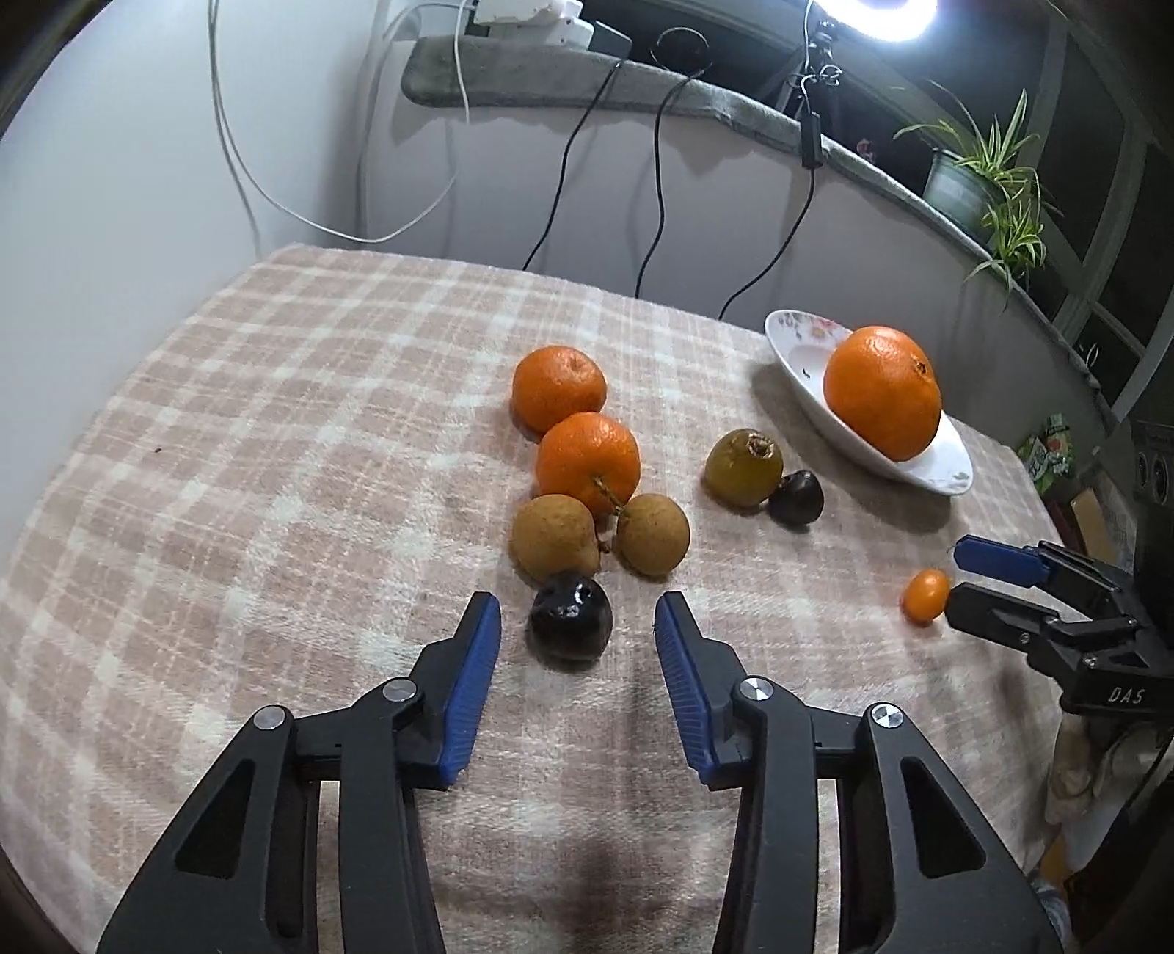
Determine the distance from the olive-green round fruit at (650, 528) to the small glossy dark fruit at (572, 610). Give it in millimeters. Digits only. Answer: 43
how wide the small glossy dark fruit at (572, 610) is? Give it in millimeters. Digits only. Answer: 23
Would you mind estimating how wide the olive-green round fruit at (650, 528) is? Give it in millimeters. Digits only. Answer: 26
